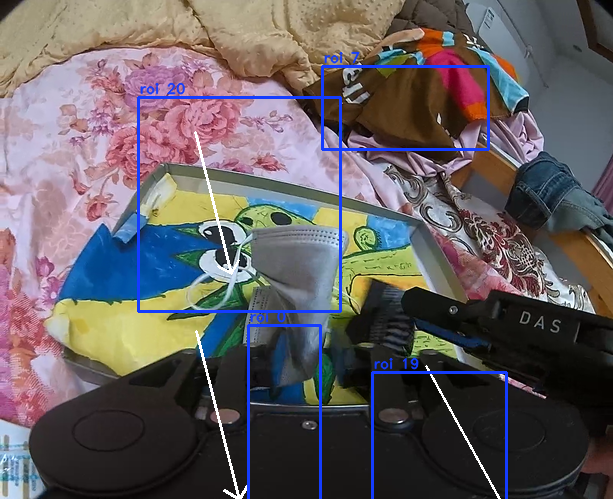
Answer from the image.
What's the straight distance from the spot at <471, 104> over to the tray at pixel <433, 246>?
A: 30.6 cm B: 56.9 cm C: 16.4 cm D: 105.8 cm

A

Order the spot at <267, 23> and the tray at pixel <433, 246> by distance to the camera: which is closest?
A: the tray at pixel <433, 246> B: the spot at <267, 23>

A

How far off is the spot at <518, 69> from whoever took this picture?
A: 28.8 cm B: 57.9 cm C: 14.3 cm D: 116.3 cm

D

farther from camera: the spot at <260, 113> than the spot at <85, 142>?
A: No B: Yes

B

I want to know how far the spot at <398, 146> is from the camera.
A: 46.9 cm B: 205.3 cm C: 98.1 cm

A

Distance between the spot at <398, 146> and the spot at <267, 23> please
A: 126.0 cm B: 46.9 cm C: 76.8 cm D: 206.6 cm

B

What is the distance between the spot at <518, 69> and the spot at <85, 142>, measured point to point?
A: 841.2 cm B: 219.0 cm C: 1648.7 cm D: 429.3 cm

B

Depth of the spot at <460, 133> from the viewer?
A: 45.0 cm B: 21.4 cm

A

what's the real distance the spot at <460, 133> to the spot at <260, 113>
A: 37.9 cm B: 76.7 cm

A

